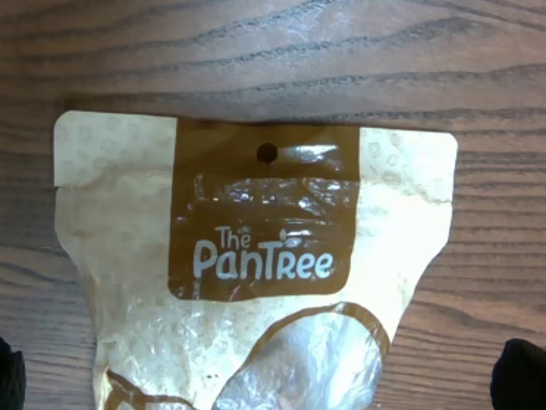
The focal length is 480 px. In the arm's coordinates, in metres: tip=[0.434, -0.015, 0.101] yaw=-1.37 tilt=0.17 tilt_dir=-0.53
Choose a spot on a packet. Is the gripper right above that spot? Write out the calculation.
Packet: at (251, 234)
Going straight down, the gripper lands at: (213, 219)
Error right in the image ≈ 0.013 m
Error up in the image ≈ -0.006 m
Image right, in the arm's axes = (cos(yaw), sin(yaw)) = (cos(-1.37), sin(-1.37)) = (0.199, -0.980)
Image up, in the arm's axes = (-sin(yaw), cos(yaw)) = (0.980, 0.199)
Move = error right × image right + error up × image up = 0.013 × (0.199, -0.980) + (-0.006) × (0.980, 0.199) = (-0.003, -0.014) m
New position = tip + move = (0.434, -0.015) + (-0.003, -0.014) = (0.431, -0.029) m
Length of the move = √((-0.003)² + (-0.014)²) = 0.014 m
Lined up (within 0.02 m)? 0.014 < 0.02, so yes
